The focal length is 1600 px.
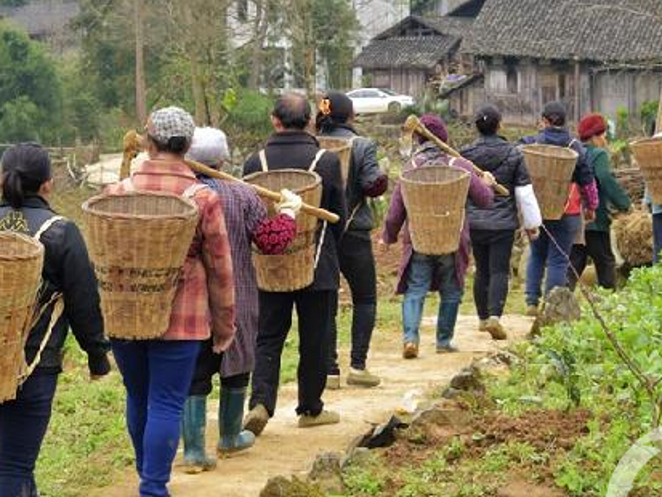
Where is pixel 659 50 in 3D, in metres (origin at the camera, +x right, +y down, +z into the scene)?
(8.80, -5.30, 43.12)

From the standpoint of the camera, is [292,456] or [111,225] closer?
[111,225]

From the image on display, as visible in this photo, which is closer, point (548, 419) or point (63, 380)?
point (548, 419)

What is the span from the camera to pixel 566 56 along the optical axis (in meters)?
45.6

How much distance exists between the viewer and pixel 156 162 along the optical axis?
754cm

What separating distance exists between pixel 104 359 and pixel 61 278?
416 mm

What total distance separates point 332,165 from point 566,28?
3862 centimetres

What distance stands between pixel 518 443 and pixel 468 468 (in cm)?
37

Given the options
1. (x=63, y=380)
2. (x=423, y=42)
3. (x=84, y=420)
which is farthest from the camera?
(x=423, y=42)

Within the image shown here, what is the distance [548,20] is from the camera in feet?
156

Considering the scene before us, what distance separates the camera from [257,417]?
356 inches

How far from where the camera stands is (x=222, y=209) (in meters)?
7.62

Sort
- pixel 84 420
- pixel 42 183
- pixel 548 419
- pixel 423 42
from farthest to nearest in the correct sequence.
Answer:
1. pixel 423 42
2. pixel 84 420
3. pixel 548 419
4. pixel 42 183

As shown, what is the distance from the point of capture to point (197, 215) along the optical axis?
7257 millimetres

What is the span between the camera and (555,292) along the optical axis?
12182mm

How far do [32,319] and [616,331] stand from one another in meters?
3.68

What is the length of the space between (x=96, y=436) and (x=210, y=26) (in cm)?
3784

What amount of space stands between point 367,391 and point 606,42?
119ft

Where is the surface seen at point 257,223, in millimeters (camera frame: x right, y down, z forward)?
(-375, -126, 8112)

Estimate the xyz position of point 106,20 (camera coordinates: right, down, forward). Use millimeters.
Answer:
(-7563, -7693, 53960)

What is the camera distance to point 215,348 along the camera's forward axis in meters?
7.71

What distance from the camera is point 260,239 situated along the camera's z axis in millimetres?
8071

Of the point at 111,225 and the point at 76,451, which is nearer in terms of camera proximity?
the point at 111,225
